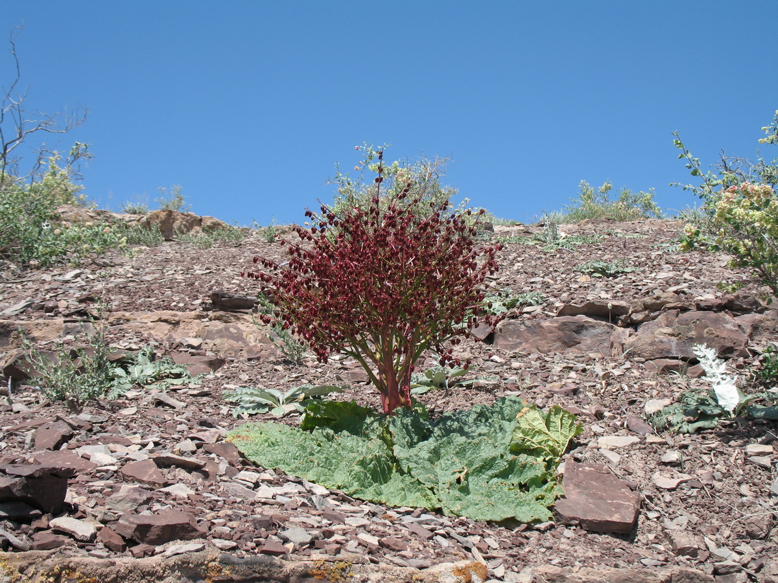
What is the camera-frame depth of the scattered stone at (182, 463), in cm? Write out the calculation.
Edges: (151, 458), (205, 465)
Physical span across the view ≈ 31.0 cm
Apparent span = √((205 - 151)² + (465 - 458)²) = 54 px
Focal length ≈ 590 px
Distance from the camera = focal length · physical span / apparent span = 590 · 31.0 / 54 = 338.7 cm
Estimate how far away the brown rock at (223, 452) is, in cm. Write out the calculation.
Edges: (205, 444), (238, 462)
Physical span across the view ≈ 23.8 cm
Apparent span = √((238 - 205)² + (462 - 444)²) = 38 px
Distance from the camera = focal length · physical span / apparent span = 590 · 23.8 / 38 = 369.5 cm
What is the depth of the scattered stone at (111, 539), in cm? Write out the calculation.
Edges: (99, 531), (124, 550)
Physical span across the view ≈ 12.7 cm
Apparent span = √((124 - 99)² + (550 - 531)²) = 31 px
Distance from the camera = focal length · physical span / apparent span = 590 · 12.7 / 31 = 241.7 cm
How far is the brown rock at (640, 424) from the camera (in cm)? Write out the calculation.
Edges: (626, 420), (654, 432)
Physical span across the view ≈ 21.8 cm
Apparent span = √((654 - 626)² + (432 - 420)²) = 30 px
Distance from the camera = focal length · physical span / apparent span = 590 · 21.8 / 30 = 428.7 cm
